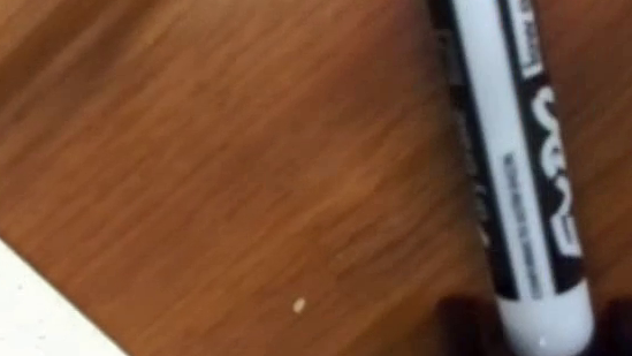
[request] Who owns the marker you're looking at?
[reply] Can't tell from the photo.
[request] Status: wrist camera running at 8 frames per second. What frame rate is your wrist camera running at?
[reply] My wrist camera is running at 8 frames per second.
[request] Report the depth value at the spot at pixel (325, 235). Measure in mm.
[reply] 165 millimetres.
[request] How far off is the dry-erase marker at (496, 120) from whoever took this picture? Measure in mm.
[reply] 137 millimetres.
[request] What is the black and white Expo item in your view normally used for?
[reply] Writing on whiteboards.
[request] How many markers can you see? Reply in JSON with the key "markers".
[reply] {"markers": 1}
